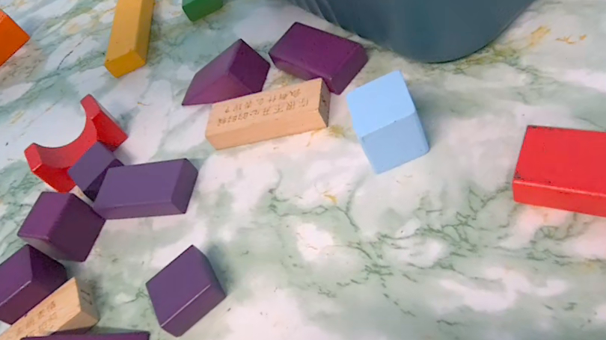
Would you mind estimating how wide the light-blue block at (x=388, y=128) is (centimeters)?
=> 2.8 cm
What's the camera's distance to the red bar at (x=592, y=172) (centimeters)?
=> 19.8 cm
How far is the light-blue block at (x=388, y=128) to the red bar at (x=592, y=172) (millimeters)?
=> 85 mm
